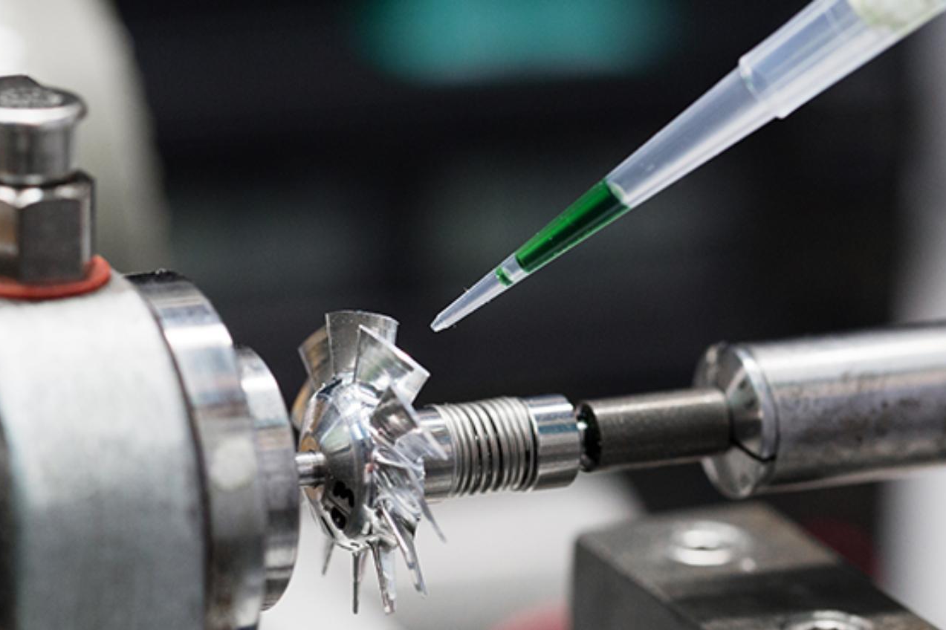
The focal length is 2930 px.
**What is the distance between the camera and the metal impeller located at <367, 446>, in cm? No need to be exact. Spell it out.**
twenty-three centimetres

**Tell me how far into the scene the metal shaft located at <655, 429> sits, measured from the camera. [cm] No need to be exact. Spell it out.**
twenty-five centimetres

**Please report the distance between the lens and the hex nut located at <30, 230>. [cm] No need to be exact. Spell it out.**
twenty-two centimetres

